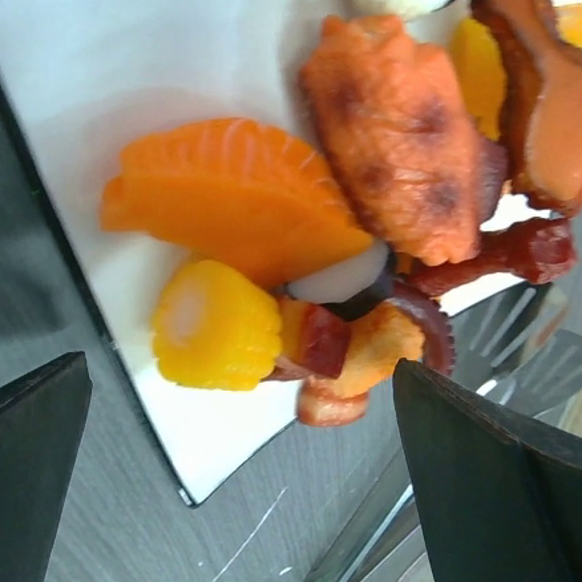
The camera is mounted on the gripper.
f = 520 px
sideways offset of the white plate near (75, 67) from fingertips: Left: 3.5 cm
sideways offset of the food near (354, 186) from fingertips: Right: 3.2 cm
